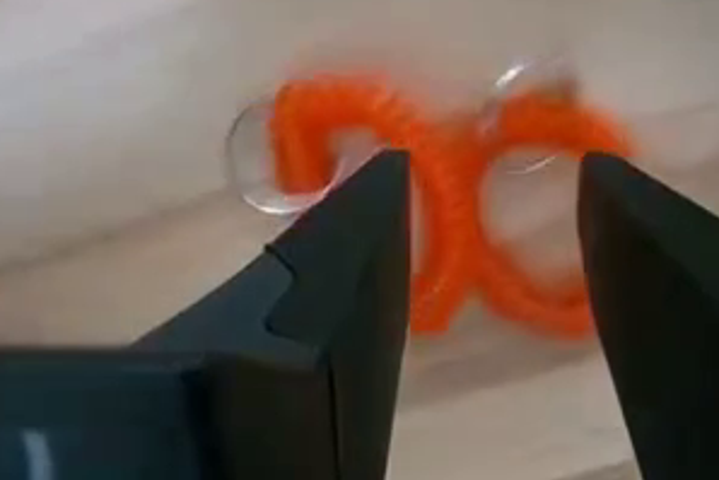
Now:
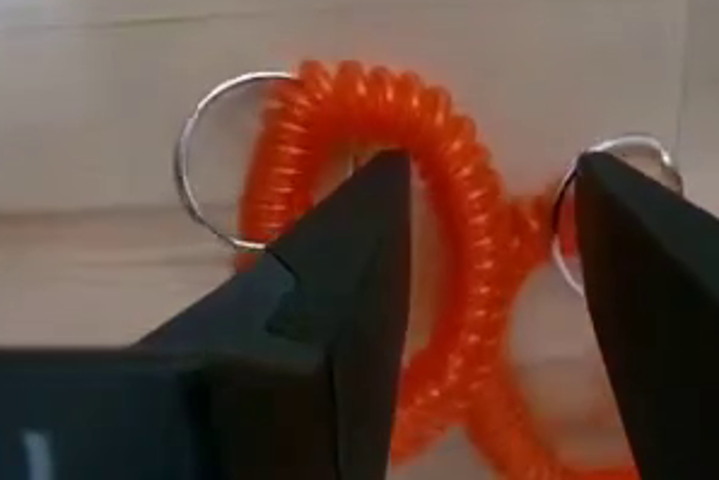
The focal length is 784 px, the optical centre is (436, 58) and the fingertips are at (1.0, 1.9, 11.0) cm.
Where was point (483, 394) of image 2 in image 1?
[480, 266]
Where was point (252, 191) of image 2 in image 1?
[277, 165]
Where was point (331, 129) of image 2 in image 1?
[325, 120]
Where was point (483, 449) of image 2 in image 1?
[492, 304]
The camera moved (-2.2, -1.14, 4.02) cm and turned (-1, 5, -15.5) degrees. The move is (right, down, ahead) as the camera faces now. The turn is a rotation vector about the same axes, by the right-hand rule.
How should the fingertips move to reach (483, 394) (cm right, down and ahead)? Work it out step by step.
Same point in image 1: (480, 266)
Lens distortion: small
With the camera's turn undone = (480, 266) rotated by (1, -5, 15.5) degrees = (357, 247)
Disparity in y = 247 − 394 = -147 px
Pixels from centre = 247 − 58 = 189 px
Depth = (focal length × move down − pixels from centre × move ahead) / disparity = (784 × (-1.14) − 189 × 4.02) / (-147) = (-893.76 − 759.78) / (-147) = -1653.54 / (-147) = 11.2 cm
Right of the camera = (x − centre x) × depth / focal length = (483 − 436) × 11.2 / 784 = 0.7 cm
Down from the camera = (y − centre y) × depth / focal length = (394 − 58) × 11.2 / 784 = 4.8 cm
From the fingertips = (right, down, depth) − fingertips = (0.7, 4.8, 11.2) − (1.0, 1.9, 11.0) = (-0.3, 2.9, 0.2) cm
If I closed now, would that point be between the fingertips? no
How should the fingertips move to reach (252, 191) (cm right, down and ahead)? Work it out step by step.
Same point in image 1: (277, 165)
Lens distortion: small
With the camera's turn undone = (277, 165) rotated by (1, -5, 15.5) degrees = (184, 97)
Disparity in y = 97 − 191 = -94 px
Pixels from centre = 97 − 58 = 39 px
Depth = (focal length × move down − pixels from centre × move ahead) / disparity = (784 × (-1.14) − 39 × 4.02) / (-94) = (-893.76 − 156.78) / (-94) = -1050.54 / (-94) = 11.2 cm
Right of the camera = (x − centre x) × depth / focal length = (252 − 436) × 11.2 / 784 = -2.6 cm
Down from the camera = (y − centre y) × depth / focal length = (191 − 58) × 11.2 / 784 = 1.9 cm
From the fingertips = (right, down, depth) − fingertips = (-2.6, 1.9, 11.2) − (1.0, 1.9, 11.0) = (-3.6, 0.0, 0.2) cm
If I closed now, would that point be between the fingertips? maybe
